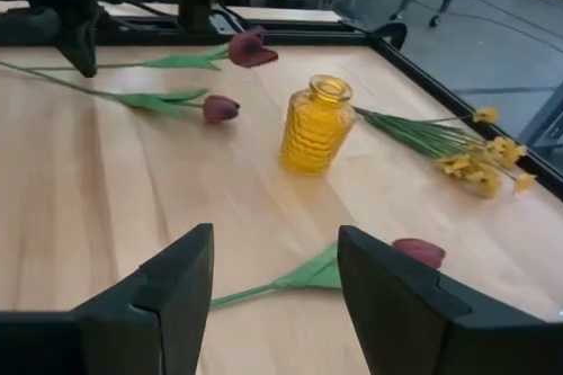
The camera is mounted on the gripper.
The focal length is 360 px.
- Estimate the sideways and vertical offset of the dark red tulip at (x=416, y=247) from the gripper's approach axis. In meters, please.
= right: 0.145, then down: 0.121
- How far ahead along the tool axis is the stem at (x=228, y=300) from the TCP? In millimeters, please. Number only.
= 139
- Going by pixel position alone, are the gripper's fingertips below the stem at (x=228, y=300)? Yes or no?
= No.
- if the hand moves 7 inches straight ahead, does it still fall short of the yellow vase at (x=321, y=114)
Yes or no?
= Yes.
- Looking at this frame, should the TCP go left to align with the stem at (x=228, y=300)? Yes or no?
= Yes.
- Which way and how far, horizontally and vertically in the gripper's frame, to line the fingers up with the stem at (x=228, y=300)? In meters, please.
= left: 0.024, then down: 0.139
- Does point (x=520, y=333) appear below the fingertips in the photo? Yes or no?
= Yes.
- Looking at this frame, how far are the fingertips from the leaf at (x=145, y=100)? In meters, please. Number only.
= 0.385
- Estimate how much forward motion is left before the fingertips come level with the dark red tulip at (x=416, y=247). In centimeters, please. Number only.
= 18.8
